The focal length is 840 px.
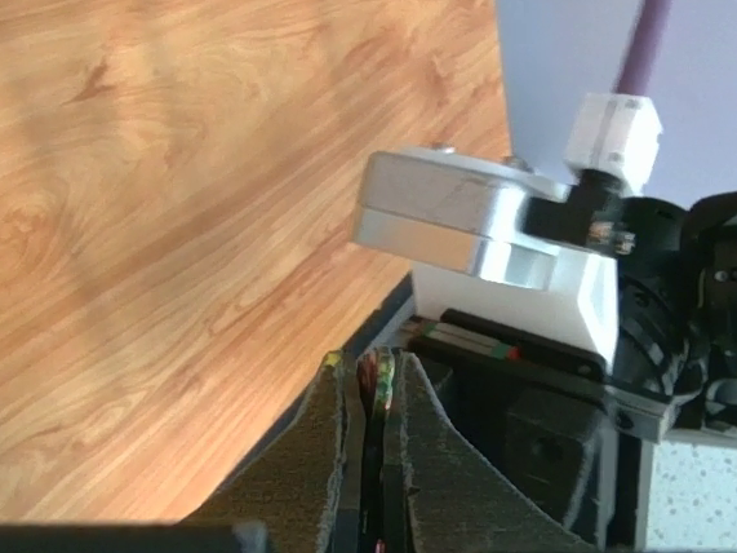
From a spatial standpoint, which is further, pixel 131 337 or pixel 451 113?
pixel 451 113

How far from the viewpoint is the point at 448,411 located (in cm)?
22.8

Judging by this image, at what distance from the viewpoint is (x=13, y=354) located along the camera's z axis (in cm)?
30.5

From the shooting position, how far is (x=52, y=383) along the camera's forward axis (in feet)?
1.055

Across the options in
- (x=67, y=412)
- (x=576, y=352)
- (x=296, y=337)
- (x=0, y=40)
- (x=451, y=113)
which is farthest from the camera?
(x=451, y=113)

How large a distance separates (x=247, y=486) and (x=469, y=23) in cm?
66.9

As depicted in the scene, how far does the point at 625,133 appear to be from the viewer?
200 mm

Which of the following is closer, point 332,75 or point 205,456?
point 205,456

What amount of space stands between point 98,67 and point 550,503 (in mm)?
244

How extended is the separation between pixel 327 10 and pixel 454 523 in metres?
0.456

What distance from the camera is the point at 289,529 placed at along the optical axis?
7.5 cm

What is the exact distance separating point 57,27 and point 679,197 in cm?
65.8

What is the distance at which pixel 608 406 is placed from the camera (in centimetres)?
21.1

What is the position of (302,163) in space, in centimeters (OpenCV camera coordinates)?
(-3.7, -6.4, 47.6)

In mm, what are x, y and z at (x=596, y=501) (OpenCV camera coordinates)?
(59, 58, 215)

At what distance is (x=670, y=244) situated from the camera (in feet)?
0.916

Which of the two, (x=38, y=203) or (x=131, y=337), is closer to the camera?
(x=38, y=203)

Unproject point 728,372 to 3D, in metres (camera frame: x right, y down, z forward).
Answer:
(0.119, 0.032, 0.275)

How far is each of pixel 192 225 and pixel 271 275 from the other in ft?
0.235

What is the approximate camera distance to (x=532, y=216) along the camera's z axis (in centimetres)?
18.7

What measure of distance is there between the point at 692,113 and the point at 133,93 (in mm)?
576

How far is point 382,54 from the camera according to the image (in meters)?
0.562

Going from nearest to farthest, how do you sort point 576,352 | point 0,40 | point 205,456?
point 576,352
point 0,40
point 205,456
